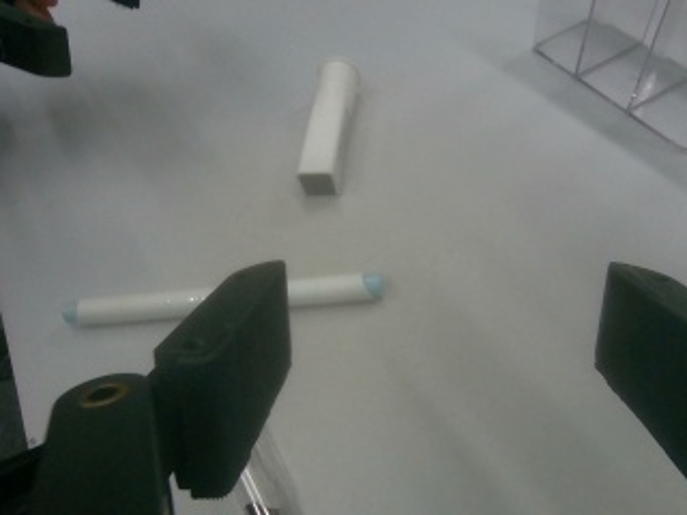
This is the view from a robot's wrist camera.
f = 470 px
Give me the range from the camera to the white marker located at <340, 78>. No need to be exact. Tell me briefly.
That's 273 millimeters.

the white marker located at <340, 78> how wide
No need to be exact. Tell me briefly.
20 millimeters or so.

